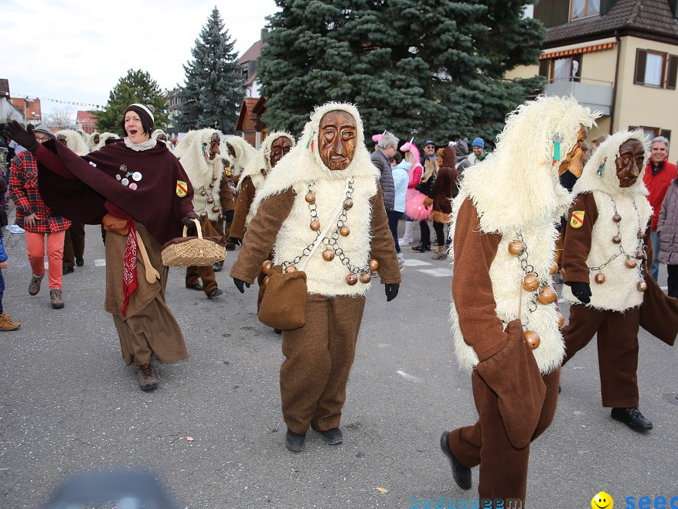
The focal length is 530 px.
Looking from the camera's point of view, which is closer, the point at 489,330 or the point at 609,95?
the point at 489,330

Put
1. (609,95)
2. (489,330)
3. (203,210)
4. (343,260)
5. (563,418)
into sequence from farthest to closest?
(609,95), (203,210), (563,418), (343,260), (489,330)

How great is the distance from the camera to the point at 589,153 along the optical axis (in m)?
8.18

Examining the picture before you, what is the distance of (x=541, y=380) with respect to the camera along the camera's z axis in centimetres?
232

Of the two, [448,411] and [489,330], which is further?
[448,411]

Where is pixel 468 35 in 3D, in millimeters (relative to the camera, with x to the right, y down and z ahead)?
(3303, -5572, 13390)

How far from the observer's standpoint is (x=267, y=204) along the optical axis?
3.36 metres

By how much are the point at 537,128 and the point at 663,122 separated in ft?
74.4

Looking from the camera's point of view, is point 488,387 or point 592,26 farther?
point 592,26

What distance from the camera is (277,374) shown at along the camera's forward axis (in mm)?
4613

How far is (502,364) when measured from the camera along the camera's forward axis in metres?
2.19

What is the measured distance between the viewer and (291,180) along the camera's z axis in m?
3.32

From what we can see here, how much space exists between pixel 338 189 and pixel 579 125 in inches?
56.9

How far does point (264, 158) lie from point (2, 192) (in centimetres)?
299

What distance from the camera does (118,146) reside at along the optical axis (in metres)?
4.25

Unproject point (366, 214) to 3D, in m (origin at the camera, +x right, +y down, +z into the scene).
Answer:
(0.18, -0.25, 3.40)

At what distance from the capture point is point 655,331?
3832mm

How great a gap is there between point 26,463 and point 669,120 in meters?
24.4

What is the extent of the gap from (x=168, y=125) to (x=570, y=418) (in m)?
46.4

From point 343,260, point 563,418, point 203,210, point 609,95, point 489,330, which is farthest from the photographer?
point 609,95

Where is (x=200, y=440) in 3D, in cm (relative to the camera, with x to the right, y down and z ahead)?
(-90, 121, 352)

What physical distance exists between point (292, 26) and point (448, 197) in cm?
753

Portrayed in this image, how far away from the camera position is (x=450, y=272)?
8.88 metres
